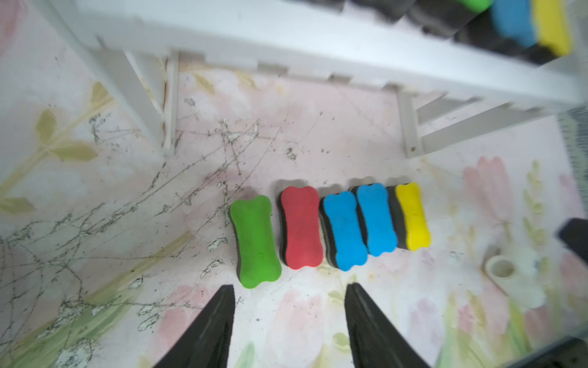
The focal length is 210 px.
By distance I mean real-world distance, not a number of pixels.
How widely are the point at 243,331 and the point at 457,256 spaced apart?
10.97 inches

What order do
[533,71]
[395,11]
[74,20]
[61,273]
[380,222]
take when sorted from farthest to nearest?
[380,222], [61,273], [533,71], [395,11], [74,20]

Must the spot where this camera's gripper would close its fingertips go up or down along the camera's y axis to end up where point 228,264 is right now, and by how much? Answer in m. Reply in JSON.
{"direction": "down", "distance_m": 0.022}

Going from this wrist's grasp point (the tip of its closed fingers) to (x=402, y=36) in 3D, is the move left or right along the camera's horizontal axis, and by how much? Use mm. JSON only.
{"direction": "right", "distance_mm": 52}

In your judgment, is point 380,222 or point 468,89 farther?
point 380,222

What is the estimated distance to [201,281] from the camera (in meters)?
0.179

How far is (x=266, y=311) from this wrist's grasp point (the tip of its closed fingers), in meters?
0.117

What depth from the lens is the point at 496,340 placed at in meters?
0.268

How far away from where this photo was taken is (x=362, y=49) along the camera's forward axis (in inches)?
3.38

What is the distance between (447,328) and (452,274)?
0.060 metres

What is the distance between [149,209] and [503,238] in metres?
0.458

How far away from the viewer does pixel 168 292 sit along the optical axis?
171mm

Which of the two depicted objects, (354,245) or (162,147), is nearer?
(162,147)

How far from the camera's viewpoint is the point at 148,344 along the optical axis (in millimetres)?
161

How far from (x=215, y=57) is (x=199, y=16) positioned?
0.038 feet

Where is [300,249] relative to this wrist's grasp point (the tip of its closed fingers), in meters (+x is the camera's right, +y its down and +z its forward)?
(0.009, 0.010, 0.095)

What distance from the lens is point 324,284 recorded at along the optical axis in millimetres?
212

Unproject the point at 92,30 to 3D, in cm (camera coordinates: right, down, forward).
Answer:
(-6.0, -4.2, 6.2)

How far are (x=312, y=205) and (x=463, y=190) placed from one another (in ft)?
0.808

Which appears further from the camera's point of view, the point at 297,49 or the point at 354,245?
the point at 354,245

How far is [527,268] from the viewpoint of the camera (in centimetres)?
25.6

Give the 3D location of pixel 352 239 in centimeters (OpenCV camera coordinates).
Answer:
(6.2, 5.6, 20.8)

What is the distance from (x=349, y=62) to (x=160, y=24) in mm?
67

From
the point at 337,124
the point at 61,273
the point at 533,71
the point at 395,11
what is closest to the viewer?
the point at 395,11

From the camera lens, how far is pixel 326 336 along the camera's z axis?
204 mm

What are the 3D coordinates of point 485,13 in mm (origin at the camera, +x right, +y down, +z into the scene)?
(102, -81, 107)

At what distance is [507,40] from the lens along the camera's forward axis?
11.0cm
